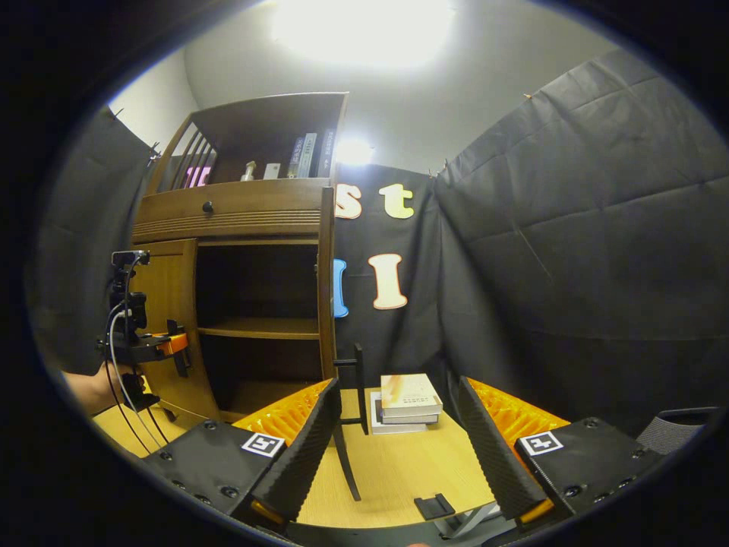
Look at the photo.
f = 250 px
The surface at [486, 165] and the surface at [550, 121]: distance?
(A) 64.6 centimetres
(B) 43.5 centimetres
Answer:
(B) 43.5 centimetres
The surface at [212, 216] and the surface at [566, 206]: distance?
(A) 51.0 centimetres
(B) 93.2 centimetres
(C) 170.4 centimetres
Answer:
(B) 93.2 centimetres
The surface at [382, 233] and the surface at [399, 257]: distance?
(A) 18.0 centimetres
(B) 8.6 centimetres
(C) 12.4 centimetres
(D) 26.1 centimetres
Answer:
(A) 18.0 centimetres
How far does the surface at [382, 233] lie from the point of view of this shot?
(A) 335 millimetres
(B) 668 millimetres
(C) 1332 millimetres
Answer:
(C) 1332 millimetres
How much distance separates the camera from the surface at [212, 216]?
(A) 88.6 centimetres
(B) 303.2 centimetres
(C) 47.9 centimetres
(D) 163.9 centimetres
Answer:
(C) 47.9 centimetres
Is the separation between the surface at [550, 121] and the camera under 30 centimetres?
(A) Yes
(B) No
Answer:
(B) No
